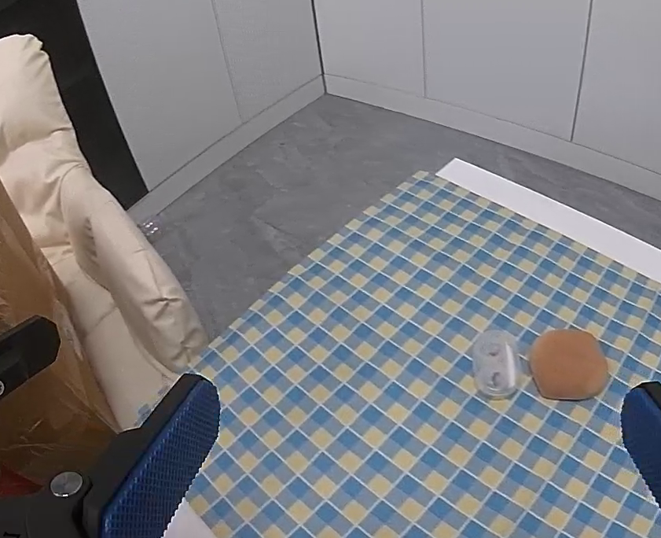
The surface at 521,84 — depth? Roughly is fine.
Depth: 115 centimeters.
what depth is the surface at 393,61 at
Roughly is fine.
Somewhere near 139 centimeters.
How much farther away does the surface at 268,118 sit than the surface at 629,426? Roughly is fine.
Around 146 centimeters, I think.
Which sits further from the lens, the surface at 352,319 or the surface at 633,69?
The surface at 633,69, it's more distant.
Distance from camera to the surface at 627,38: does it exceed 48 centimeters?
Yes.
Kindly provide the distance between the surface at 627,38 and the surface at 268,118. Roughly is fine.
It's about 112 centimeters.
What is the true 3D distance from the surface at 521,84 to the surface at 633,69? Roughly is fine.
I'd say 32 centimeters.
